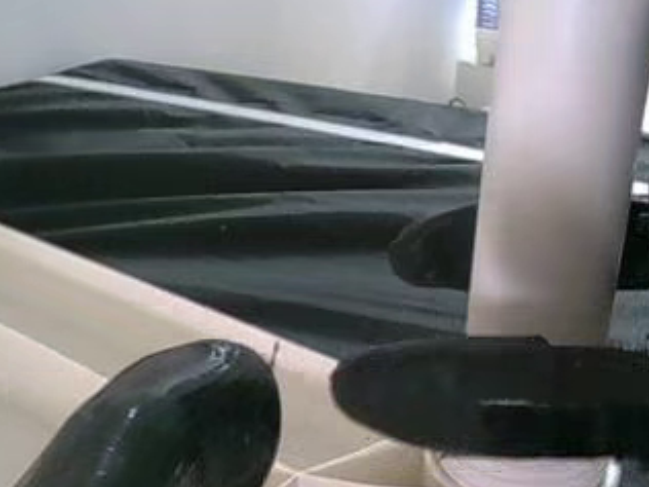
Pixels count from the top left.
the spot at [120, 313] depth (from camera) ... 35.4 centimetres
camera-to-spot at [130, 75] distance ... 86.6 centimetres
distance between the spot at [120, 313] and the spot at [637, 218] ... 22.8 centimetres
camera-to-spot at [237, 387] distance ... 8.9 centimetres
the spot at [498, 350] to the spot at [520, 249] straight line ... 3.9 centimetres
